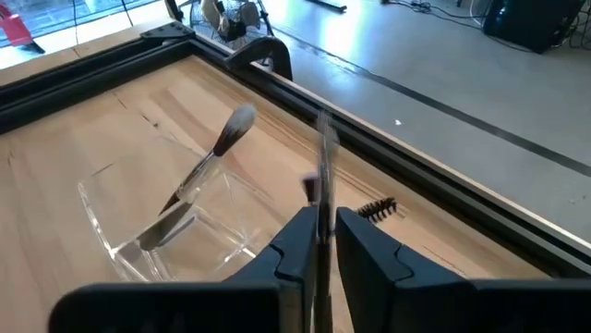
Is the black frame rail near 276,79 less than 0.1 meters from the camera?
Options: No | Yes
No
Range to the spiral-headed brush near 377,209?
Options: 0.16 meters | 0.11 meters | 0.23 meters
0.23 meters
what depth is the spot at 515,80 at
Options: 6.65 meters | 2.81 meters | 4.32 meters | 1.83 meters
1.83 meters
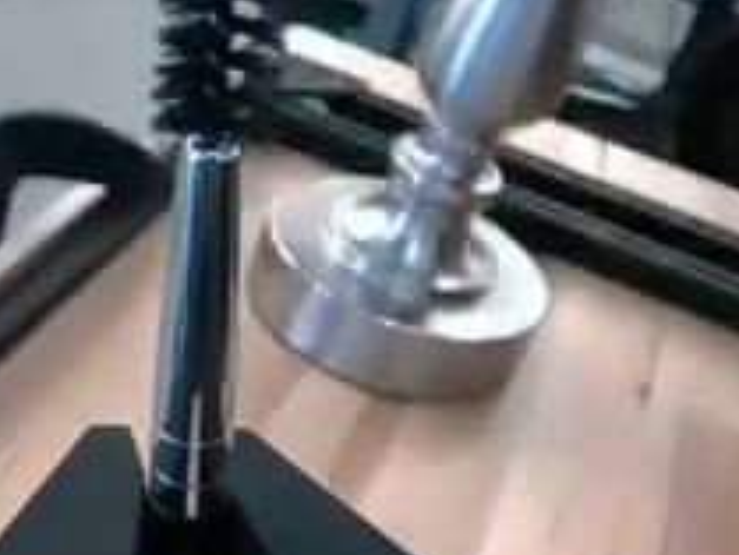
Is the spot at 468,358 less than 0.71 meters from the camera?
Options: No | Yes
Yes
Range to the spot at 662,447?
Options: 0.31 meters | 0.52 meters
0.52 meters
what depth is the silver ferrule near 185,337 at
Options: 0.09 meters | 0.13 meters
0.09 meters
